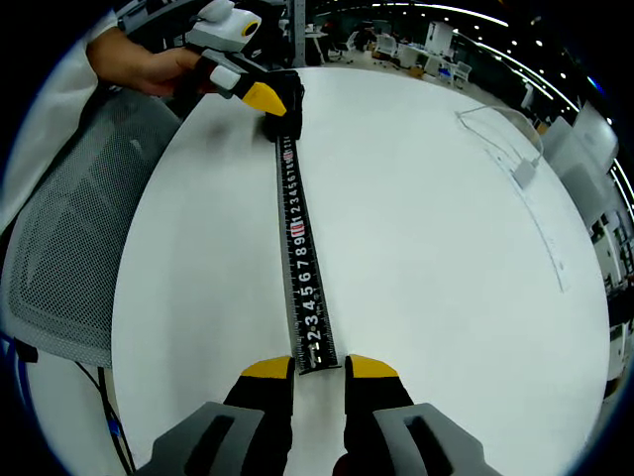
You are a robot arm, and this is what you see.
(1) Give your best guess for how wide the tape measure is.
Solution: 24 millimeters
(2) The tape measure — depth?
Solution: 131 millimeters
